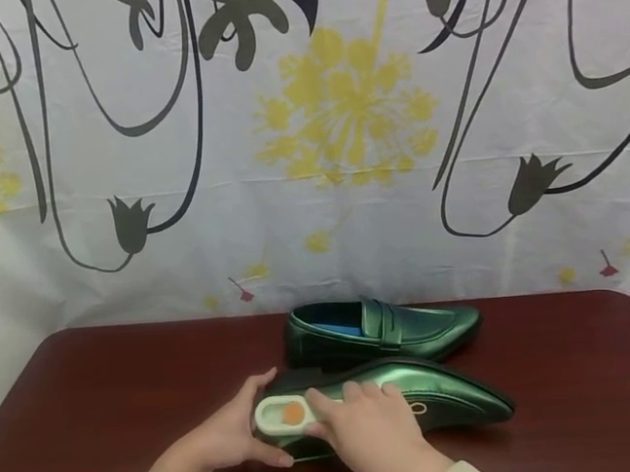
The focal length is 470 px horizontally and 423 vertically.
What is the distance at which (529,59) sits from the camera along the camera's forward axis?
0.584 meters

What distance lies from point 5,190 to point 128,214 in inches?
6.85

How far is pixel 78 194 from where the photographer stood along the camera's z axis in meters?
0.655

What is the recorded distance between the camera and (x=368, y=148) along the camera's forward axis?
639 millimetres

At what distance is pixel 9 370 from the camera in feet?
2.266

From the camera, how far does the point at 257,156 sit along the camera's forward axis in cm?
63.1

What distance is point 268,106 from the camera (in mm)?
591

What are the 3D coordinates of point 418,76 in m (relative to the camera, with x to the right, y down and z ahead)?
(0.128, -0.221, 0.578)

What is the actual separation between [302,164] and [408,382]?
0.336 m

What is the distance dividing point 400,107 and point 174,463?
1.697 feet

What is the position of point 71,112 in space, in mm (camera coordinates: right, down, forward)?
(-323, -182, 584)

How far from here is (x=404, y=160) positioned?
651mm

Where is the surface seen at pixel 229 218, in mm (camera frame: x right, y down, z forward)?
(-130, -31, 695)

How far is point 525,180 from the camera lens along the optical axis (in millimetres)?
688

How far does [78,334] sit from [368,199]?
0.601 metres

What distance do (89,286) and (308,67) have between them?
1.701ft

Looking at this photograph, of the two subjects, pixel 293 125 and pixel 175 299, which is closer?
pixel 293 125

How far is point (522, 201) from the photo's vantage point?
70.8 cm

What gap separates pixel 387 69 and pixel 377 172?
6.27 inches
